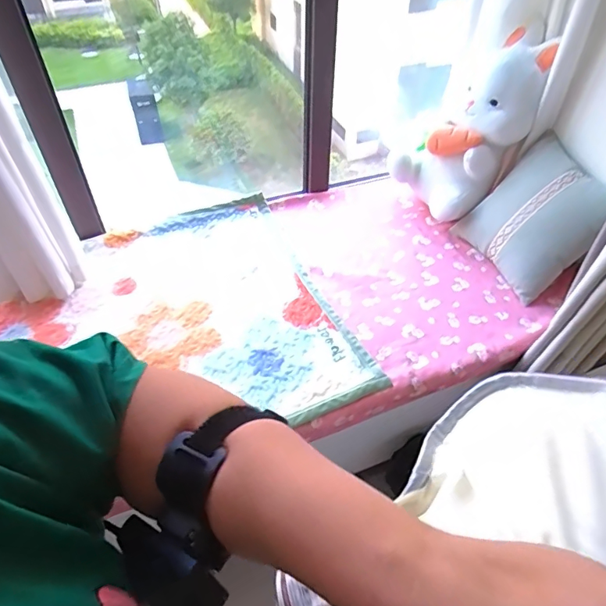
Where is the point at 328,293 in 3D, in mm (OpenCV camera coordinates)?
(70, -26, 1302)

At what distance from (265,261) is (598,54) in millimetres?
996

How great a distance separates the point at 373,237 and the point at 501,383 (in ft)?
3.436

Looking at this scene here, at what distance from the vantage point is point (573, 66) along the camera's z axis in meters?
1.230

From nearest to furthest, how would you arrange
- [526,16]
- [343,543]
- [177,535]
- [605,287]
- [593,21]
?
[343,543], [177,535], [605,287], [593,21], [526,16]

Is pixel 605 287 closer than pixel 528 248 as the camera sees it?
Yes

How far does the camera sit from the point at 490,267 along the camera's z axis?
137.5 cm

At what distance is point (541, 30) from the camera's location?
129.4 cm

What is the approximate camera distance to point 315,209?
5.061ft

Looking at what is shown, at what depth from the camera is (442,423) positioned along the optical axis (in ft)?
1.391

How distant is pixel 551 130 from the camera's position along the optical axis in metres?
1.330

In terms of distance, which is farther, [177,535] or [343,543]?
[177,535]

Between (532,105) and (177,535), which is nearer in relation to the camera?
(177,535)

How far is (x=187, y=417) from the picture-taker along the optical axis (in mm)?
265

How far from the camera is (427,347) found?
1178 millimetres

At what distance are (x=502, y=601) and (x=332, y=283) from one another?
117.5cm

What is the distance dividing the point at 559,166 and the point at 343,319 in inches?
28.17

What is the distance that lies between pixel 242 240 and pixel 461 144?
69.0 cm

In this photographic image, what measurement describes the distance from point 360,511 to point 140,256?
4.212 ft

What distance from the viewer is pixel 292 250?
4.612 feet

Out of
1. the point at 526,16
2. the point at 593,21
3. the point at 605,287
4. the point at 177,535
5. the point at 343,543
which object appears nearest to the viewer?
the point at 343,543

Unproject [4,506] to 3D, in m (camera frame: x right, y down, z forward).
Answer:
(-0.125, 0.085, 0.191)

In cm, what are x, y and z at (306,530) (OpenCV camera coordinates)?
(0.1, 9.8, 19.8)
